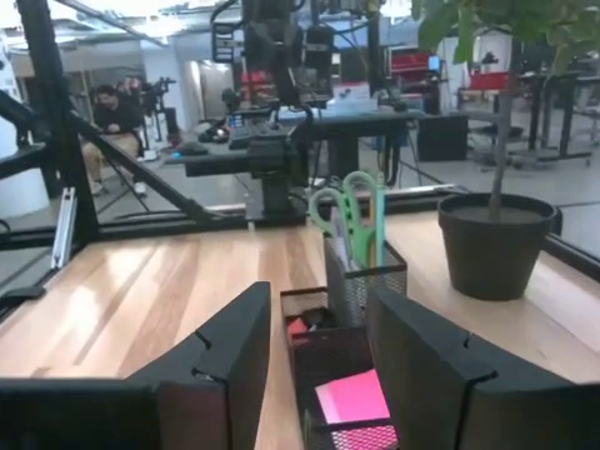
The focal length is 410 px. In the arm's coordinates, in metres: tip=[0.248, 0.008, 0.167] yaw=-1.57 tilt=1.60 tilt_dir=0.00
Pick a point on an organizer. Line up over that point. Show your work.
Organizer: pixel (350, 283)
Going straight down, the gripper lands: below the picture
Error right in the picture: about 0.040 m
Error up in the picture: about 0.200 m
Picture right, in the arm's axes = (cos(yaw), sin(yaw)) = (cos(-1.57), sin(-1.57)) = (0.001, -1.000)
Picture up, in the arm's axes = (-sin(yaw), cos(yaw)) = (1.000, 0.001)
Move = error right * picture right + error up * picture up = 0.040 * (0.001, -1.000) + 0.200 * (1.000, 0.001) = (0.200, -0.040) m
New position = tip + move = (0.248, 0.008) + (0.200, -0.040) = (0.448, -0.032) m
Distance to move = sqrt(0.200^2 + (-0.040)^2) = 0.204 m
Lined up before moving (within 0.02 m)? 0.204 >= 0.02, so no
